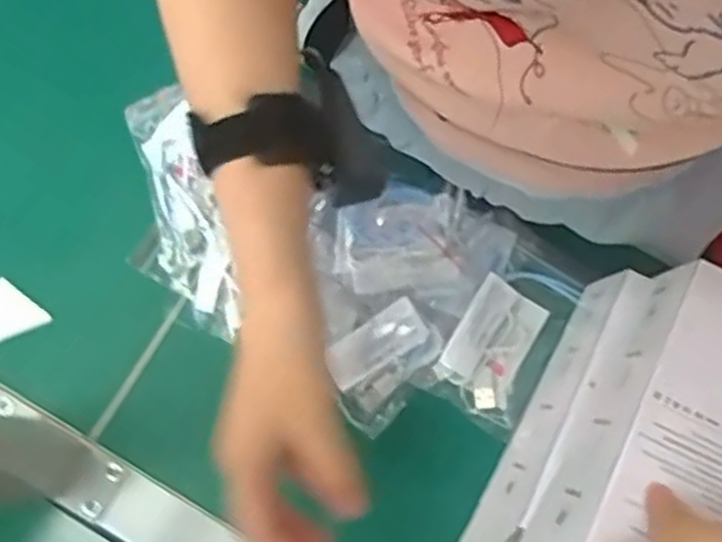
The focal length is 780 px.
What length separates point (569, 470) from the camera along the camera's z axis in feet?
1.378

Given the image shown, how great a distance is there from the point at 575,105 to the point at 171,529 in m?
0.376

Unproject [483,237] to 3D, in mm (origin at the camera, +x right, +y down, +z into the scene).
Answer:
(84, -23, 533)

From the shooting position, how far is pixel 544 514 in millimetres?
420

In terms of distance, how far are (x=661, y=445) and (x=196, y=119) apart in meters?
0.271

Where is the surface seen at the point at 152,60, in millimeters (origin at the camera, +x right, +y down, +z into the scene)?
(-311, -314, 1156)

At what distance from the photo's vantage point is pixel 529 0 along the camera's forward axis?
0.762ft

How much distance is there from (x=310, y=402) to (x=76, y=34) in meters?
0.879

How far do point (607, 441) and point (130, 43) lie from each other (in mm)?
966

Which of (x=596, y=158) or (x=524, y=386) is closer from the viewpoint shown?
(x=596, y=158)

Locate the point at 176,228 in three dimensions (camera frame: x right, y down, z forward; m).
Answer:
(-0.125, -0.029, 0.525)

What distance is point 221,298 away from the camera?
0.516 metres

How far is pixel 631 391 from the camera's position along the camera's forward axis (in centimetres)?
39.4

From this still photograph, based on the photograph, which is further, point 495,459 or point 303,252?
point 495,459

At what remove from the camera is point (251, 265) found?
0.361 metres

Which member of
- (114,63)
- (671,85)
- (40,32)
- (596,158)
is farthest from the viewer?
(114,63)

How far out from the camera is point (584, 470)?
40.2cm

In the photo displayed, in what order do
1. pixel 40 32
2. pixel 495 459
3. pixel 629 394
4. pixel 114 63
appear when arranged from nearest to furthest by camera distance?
pixel 629 394
pixel 495 459
pixel 40 32
pixel 114 63

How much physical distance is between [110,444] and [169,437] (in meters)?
0.038

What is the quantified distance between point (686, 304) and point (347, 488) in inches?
7.42

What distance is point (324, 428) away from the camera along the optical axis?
0.352m

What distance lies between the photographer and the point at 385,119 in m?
0.476

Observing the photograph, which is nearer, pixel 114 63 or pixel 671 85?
pixel 671 85
